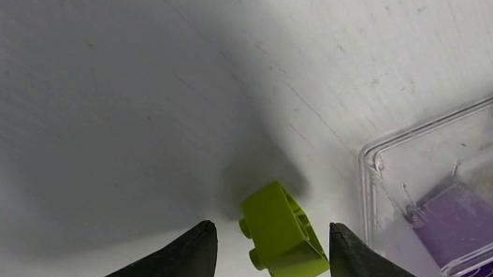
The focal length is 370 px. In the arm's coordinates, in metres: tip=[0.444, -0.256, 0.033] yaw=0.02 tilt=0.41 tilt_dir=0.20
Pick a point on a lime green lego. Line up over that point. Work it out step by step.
Lime green lego: pixel (282, 232)
Where the gripper would land: (271, 230)
Error right in the picture: about 0.001 m
Error up in the picture: about 0.008 m
Picture right, in the arm's axes = (cos(yaw), sin(yaw)) = (cos(0.02), sin(0.02)) = (1.000, 0.020)
Picture up, in the arm's axes = (-sin(yaw), cos(yaw)) = (-0.020, 1.000)
Move = error right * picture right + error up * picture up = 0.001 * (1.000, 0.020) + 0.008 * (-0.020, 1.000) = (0.001, 0.008) m
Target = tip + move = (0.444, -0.256) + (0.001, 0.008) = (0.445, -0.248) m
Distance to move = sqrt(0.001^2 + 0.008^2) = 0.008 m
Lined up already (within 0.02 m)? 0.008 < 0.02, so yes
